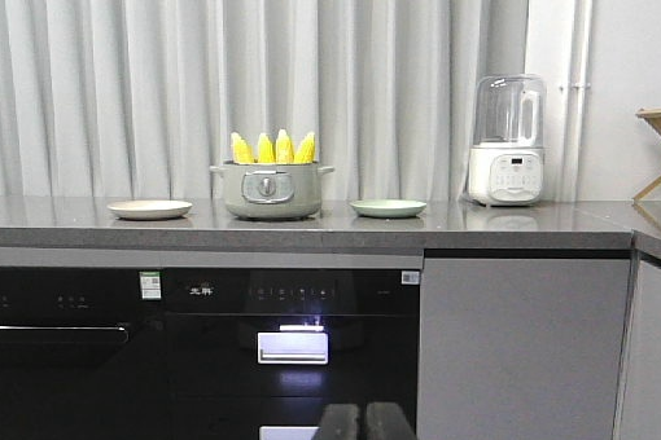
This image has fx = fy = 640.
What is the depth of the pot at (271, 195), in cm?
149.3
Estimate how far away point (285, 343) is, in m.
1.496
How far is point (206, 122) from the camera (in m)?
2.003
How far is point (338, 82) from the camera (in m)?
1.957
